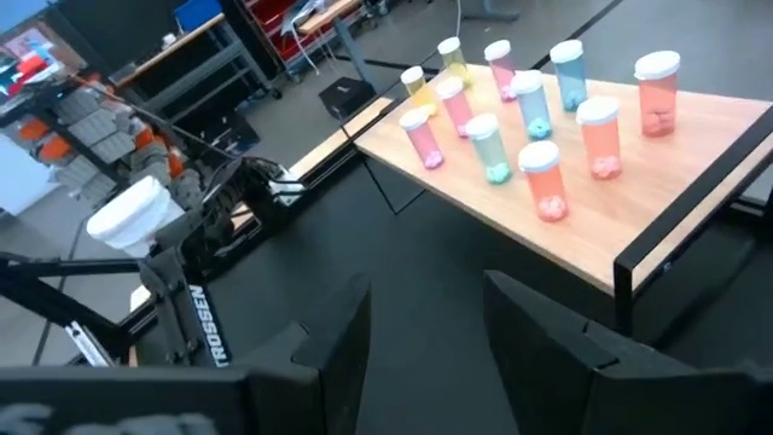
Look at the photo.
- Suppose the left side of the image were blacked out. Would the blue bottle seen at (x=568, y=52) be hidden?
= no
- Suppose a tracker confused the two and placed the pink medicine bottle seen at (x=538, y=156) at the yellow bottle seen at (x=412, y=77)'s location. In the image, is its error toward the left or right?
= left
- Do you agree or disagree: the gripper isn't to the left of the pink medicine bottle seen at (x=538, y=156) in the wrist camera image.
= disagree
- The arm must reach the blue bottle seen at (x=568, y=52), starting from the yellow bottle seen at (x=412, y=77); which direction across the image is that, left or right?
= right
